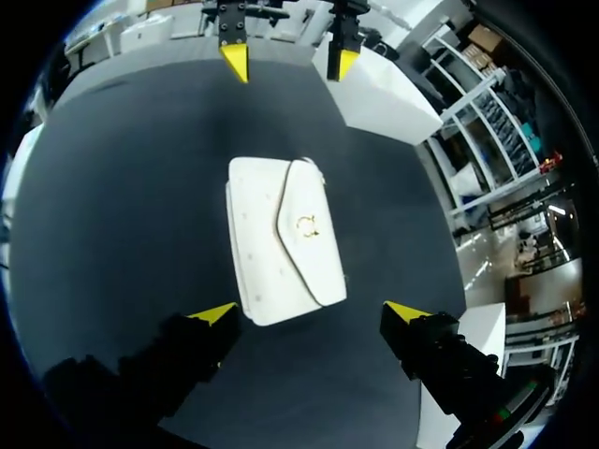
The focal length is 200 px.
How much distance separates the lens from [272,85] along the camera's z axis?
1.273 ft

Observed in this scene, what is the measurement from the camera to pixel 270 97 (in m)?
0.369

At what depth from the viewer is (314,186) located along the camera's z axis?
26.6 cm

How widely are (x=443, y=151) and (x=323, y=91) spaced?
2652mm

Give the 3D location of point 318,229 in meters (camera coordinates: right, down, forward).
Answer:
(0.011, -0.004, 0.247)

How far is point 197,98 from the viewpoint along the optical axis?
0.294 meters

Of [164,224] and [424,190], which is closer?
[164,224]

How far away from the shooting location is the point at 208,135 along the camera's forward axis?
11.19 inches

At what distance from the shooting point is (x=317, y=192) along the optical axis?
0.265 metres

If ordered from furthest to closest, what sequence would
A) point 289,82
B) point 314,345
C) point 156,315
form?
1. point 289,82
2. point 314,345
3. point 156,315

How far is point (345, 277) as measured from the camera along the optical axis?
1.017 feet

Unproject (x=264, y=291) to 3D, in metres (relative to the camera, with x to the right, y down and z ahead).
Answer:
(-0.048, 0.062, 0.201)

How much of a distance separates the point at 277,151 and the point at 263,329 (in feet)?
0.952

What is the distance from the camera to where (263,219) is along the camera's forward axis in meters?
0.222

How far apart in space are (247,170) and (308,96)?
34.0 cm

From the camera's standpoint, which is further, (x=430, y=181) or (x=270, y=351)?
(x=430, y=181)

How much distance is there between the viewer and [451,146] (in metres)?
2.151

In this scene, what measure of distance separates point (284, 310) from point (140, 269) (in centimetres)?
20.1

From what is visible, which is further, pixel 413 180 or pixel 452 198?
pixel 452 198

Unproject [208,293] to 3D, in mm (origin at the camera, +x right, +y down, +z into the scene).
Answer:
(-130, 78, 223)

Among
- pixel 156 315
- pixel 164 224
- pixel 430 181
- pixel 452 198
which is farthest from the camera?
pixel 452 198

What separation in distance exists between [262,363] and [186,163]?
1.037 ft

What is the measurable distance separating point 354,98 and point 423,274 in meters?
0.450
